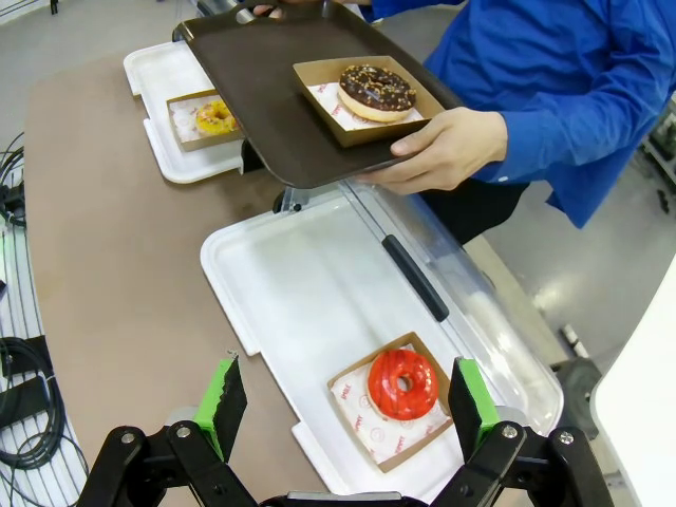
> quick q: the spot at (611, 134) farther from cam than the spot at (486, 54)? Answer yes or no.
No.
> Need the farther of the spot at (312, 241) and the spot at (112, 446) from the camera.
spot at (312, 241)
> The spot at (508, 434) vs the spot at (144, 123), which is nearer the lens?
spot at (508, 434)
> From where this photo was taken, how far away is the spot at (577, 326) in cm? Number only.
177.2
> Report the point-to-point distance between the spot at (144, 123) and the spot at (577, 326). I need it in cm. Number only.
210.7
